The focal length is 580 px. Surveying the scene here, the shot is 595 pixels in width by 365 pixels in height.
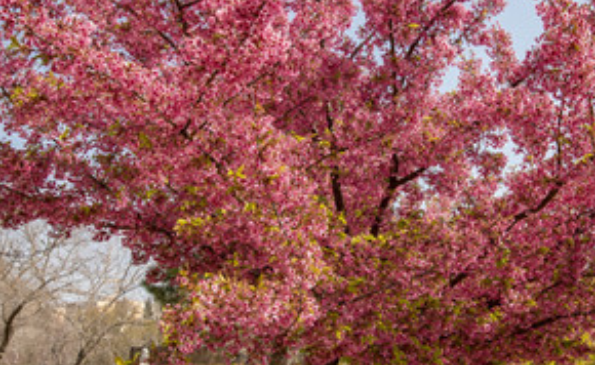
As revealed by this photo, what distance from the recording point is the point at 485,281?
220 inches

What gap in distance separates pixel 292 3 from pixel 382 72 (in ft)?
4.27

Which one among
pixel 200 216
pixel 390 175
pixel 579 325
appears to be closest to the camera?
pixel 200 216

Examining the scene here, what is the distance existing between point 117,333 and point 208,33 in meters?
30.7

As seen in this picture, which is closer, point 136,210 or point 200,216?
point 200,216

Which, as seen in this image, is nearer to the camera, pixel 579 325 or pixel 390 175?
pixel 579 325

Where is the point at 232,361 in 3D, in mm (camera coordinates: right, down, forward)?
(-500, 1482, 5120)

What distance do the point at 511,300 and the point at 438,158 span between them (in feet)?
5.88

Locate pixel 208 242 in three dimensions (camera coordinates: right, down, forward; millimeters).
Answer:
(-748, 517, 5352)

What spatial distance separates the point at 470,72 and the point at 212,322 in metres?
4.22

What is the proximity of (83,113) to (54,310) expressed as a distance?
27365mm

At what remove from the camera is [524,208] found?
5.52 metres

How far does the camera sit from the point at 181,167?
519cm

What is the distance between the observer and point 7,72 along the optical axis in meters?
6.18

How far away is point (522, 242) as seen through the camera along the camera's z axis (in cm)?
549

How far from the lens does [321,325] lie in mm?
5243

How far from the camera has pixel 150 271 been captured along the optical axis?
727 centimetres

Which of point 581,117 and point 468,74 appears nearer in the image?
point 581,117

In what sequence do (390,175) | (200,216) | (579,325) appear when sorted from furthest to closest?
(390,175), (579,325), (200,216)

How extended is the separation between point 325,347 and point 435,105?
3.00 m

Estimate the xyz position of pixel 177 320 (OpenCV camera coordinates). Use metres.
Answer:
(-0.82, 0.98, 4.44)

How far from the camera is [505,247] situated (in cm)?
545

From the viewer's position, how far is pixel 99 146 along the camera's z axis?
20.6 ft
